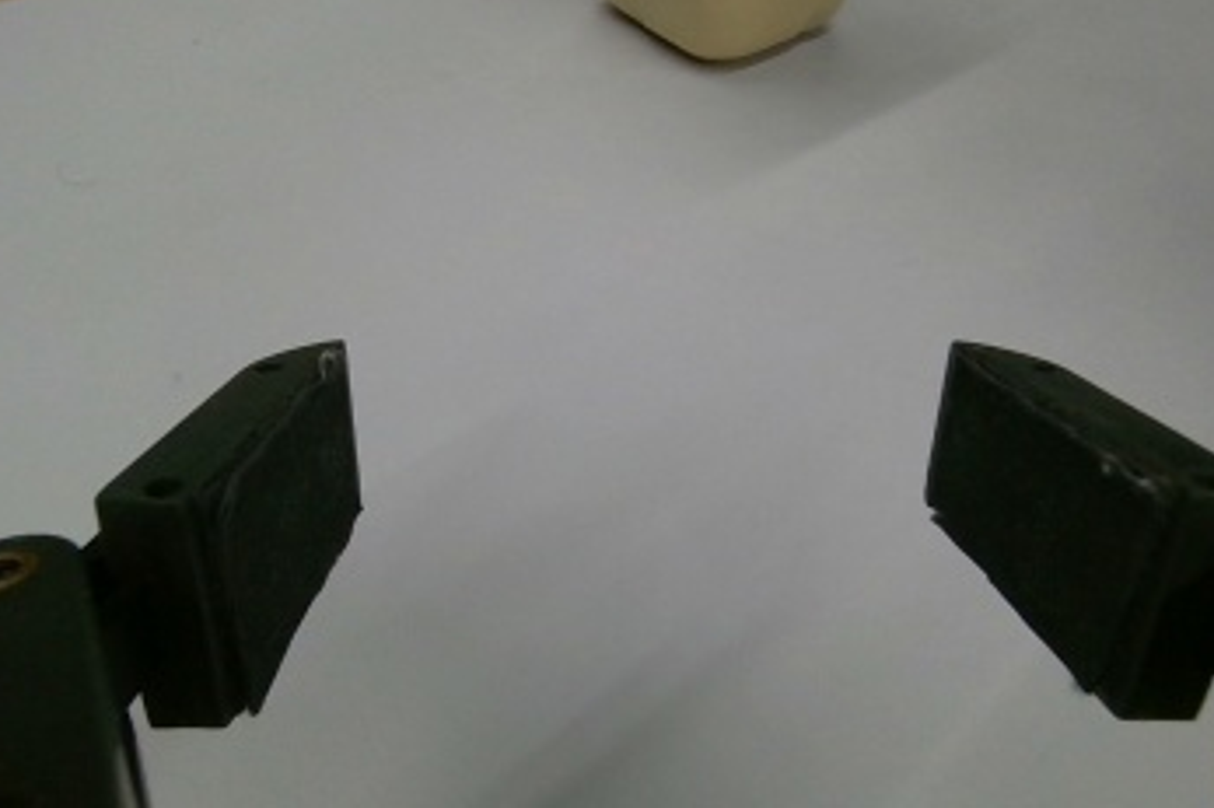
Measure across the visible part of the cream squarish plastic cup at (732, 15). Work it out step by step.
Physical size ≈ 8.2 cm
Endpoints: (627, 15), (830, 15)
Size in the image = 830 − 627 = 203 px
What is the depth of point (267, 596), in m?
0.08
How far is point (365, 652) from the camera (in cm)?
15.1
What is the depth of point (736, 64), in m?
0.30
